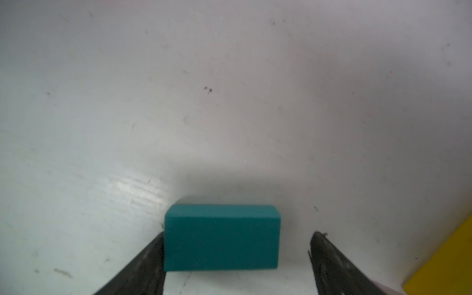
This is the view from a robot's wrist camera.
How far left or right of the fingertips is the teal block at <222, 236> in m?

0.012m left

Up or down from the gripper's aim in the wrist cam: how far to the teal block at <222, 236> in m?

0.013m up

